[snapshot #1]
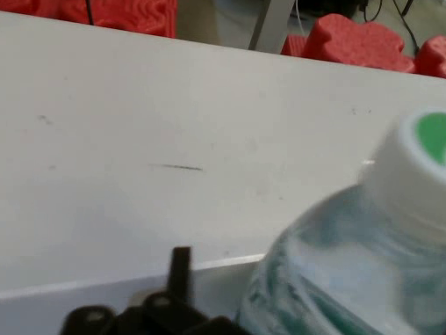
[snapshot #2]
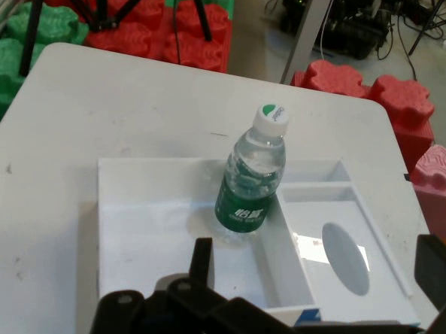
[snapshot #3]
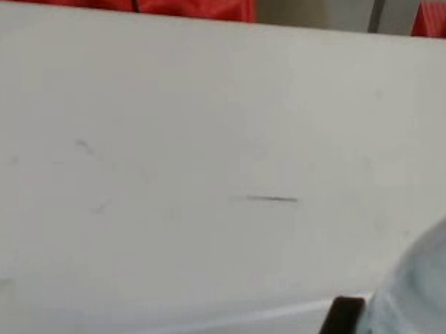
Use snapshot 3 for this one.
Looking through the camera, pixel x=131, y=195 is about forty-five centimetres away.
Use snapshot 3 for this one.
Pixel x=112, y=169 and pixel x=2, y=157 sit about six centimetres from each other.
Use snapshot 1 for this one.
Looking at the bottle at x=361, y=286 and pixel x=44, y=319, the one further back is pixel x=44, y=319.
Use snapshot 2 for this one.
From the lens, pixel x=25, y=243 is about fifty centimetres away.
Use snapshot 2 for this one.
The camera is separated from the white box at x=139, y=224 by fifty-four centimetres.
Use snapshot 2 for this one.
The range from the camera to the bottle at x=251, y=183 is forty-six centimetres.
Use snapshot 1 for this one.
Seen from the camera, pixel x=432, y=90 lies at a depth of fifty-three centimetres.
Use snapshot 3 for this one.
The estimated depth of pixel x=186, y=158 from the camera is forty-eight centimetres.
